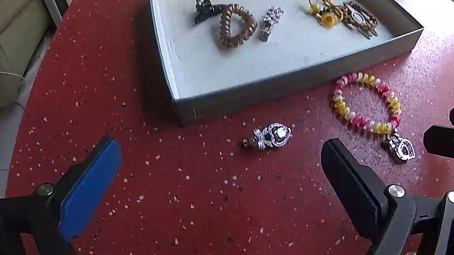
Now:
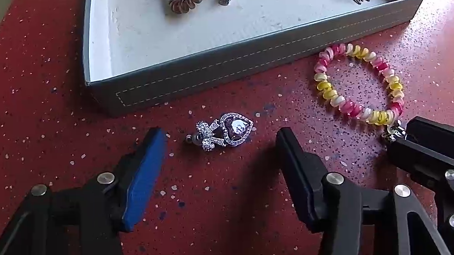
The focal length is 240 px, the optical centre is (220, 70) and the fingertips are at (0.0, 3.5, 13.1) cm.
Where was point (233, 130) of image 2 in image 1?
[277, 135]
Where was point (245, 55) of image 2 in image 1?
[283, 83]
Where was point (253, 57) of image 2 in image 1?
[289, 84]
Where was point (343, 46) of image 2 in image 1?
[354, 74]
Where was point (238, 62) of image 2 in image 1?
[278, 87]
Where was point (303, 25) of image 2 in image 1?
[326, 61]
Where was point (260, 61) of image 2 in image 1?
[294, 86]
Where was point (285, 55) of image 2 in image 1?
[311, 82]
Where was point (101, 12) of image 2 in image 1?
[163, 42]
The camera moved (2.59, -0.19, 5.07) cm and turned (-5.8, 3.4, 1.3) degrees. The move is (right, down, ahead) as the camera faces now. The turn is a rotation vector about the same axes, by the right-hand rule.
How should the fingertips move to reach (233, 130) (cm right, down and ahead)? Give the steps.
Match in image 1: (277, 135)
Lens distortion: too large to triangulate
Depth ≈ 12.2 cm
Right of the camera = (x - centre x) × depth / focal length = (233 - 220) × 12.2 / 240 = 0.7 cm
Down from the camera = (y - centre y) × depth / focal length = (130 - 70) × 12.2 / 240 = 3.0 cm
Offset = (right, down, depth) - fingertips = (0.7, 3.0, 12.2) - (0.0, 3.5, 13.1) = (0.7, -0.5, -0.9) cm
Between the fingers? yes
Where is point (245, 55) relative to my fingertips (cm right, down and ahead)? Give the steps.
Match in image 1: (283, 83)
Lens distortion: too large to triangulate
Depth ≈ 12.9 cm
Right of the camera = (x - centre x) × depth / focal length = (245 - 220) × 12.9 / 240 = 1.3 cm
Down from the camera = (y - centre y) × depth / focal length = (55 - 70) × 12.9 / 240 = -0.8 cm
Offset = (right, down, depth) - fingertips = (1.3, -0.8, 12.9) - (0.0, 3.5, 13.1) = (1.3, -4.3, -0.2) cm
Between the fingers? no
